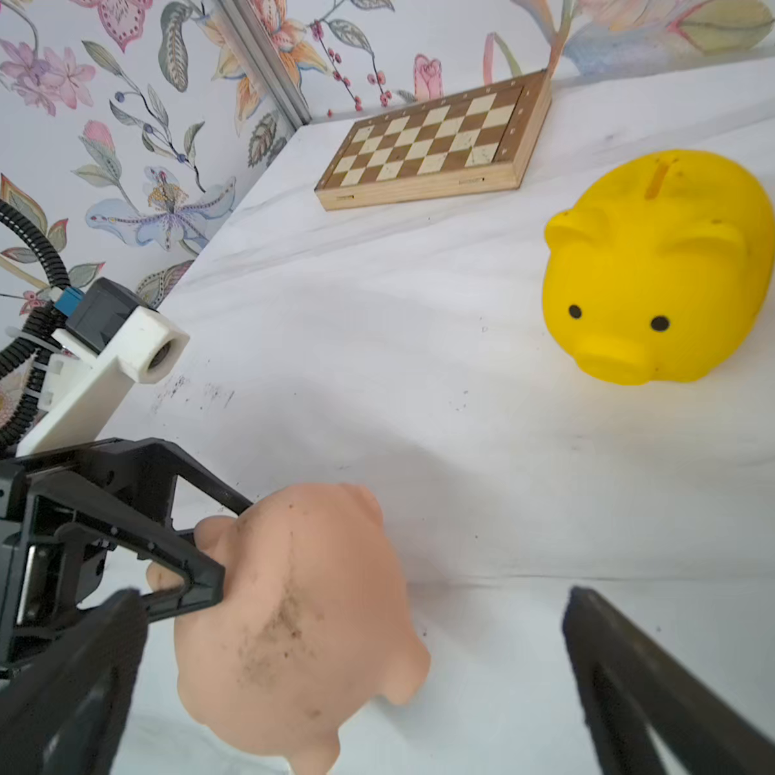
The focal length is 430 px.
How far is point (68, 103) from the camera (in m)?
0.572
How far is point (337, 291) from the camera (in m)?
0.451
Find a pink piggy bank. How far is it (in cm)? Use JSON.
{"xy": [307, 641], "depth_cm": 17.2}
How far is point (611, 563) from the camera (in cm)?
22.4
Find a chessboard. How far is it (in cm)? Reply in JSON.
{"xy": [457, 143], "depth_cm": 43.1}
